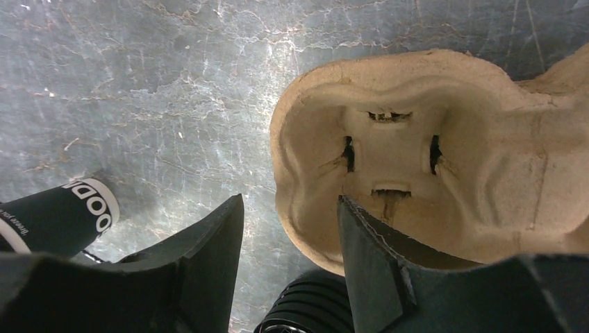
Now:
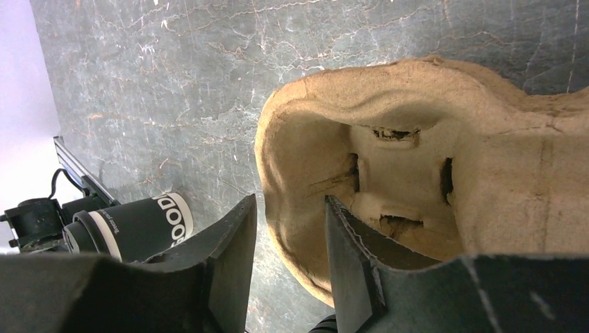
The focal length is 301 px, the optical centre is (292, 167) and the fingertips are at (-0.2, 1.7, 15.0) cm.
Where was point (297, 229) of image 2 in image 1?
[306, 210]
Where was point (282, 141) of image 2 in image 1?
[297, 125]
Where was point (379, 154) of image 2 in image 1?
[373, 135]
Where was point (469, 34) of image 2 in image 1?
[434, 24]
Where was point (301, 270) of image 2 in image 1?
[314, 249]
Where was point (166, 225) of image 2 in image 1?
[88, 217]
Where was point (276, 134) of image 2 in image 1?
[294, 119]
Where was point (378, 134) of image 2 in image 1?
[373, 117]
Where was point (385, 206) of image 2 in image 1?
[377, 182]
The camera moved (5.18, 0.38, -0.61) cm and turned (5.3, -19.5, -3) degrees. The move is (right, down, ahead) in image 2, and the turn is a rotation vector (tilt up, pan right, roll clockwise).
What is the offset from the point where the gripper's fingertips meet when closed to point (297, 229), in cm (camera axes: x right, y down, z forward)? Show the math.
In image 1: (306, 210)
Lens distortion: small
With the camera's turn undone = (306, 210) rotated by (-5.3, 19.5, 3) degrees = (413, 247)
Disparity in x = 413 - 297 = 116 px
Pixels from centre = 413 - 292 = 121 px
Depth = (focal length * move right - pixels from centre * move ahead) / disparity = (301 * 5.18 - 121 * (-0.61)) / 116 = (1559.18 - (-73.81)) / 116 = 1632.99 / 116 = 14.1 cm
Right of the camera = (x - centre x) * depth / focal length = (297 - 292) * 14.1 / 301 = 0.2 cm
Down from the camera = (y - centre y) * depth / focal length = (229 - 167) * 14.1 / 301 = 2.9 cm
From the fingertips = (right, down, depth) - fingertips = (0.2, 2.9, 14.1) - (-0.2, 1.7, 15.0) = (0.4, 1.2, -0.9) cm
Between the fingers? yes
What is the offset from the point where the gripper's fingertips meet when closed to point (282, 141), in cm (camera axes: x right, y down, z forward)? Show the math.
In image 1: (297, 125)
Lens distortion: small
With the camera's turn undone = (297, 125) rotated by (-5.3, 19.5, 3) degrees = (405, 155)
Disparity in x = 405 - 282 = 123 px
Pixels from centre = 405 - 292 = 113 px
Depth = (focal length * move right - pixels from centre * move ahead) / disparity = (301 * 5.18 - 113 * (-0.61)) / 123 = (1559.18 - (-68.93)) / 123 = 1628.11 / 123 = 13.2 cm
Right of the camera = (x - centre x) * depth / focal length = (282 - 292) * 13.2 / 301 = -0.4 cm
Down from the camera = (y - centre y) * depth / focal length = (141 - 167) * 13.2 / 301 = -1.1 cm
From the fingertips = (right, down, depth) - fingertips = (-0.4, -1.1, 13.2) - (-0.2, 1.7, 15.0) = (-0.2, -2.8, -1.8) cm
Between the fingers? no
